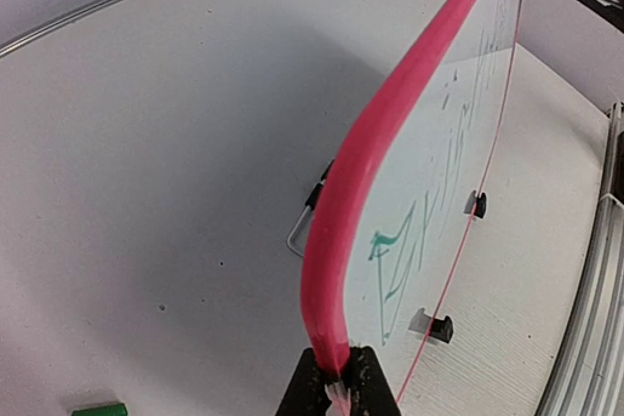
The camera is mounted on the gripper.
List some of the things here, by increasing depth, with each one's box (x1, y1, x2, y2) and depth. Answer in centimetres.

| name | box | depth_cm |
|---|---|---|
| black clip | [408, 308, 453, 343] | 33.3 |
| black clip | [473, 193, 487, 218] | 44.7 |

